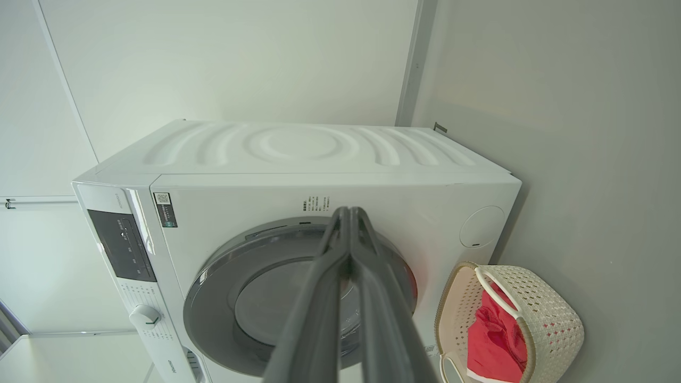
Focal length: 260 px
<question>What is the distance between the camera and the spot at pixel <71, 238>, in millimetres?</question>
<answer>965 millimetres</answer>
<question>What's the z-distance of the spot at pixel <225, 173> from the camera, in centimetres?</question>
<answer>43.9 centimetres</answer>
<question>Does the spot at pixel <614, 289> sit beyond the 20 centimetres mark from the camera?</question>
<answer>yep</answer>
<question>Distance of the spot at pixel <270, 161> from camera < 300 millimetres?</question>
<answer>nope</answer>
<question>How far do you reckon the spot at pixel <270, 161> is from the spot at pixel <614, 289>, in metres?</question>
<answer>0.602 metres</answer>
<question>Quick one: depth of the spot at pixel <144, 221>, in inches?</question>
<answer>16.2 inches</answer>
